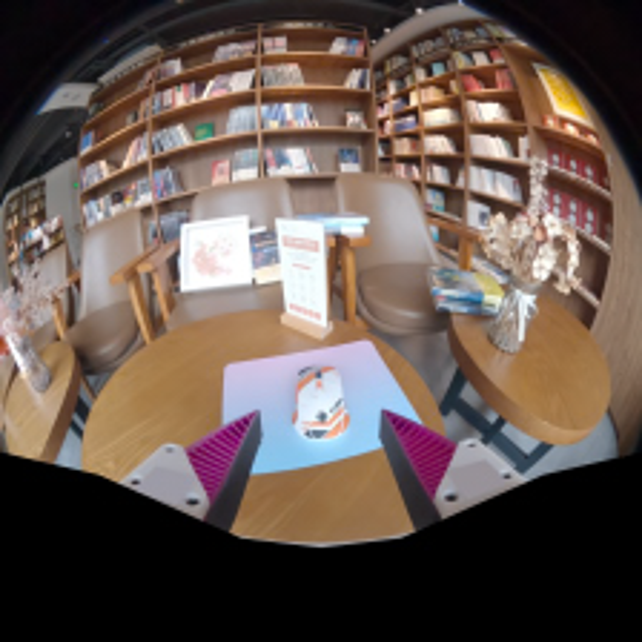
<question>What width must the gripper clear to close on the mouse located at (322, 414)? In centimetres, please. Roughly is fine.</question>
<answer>approx. 6 centimetres</answer>
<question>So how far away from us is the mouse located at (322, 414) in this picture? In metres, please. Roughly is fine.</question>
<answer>approx. 0.28 metres</answer>
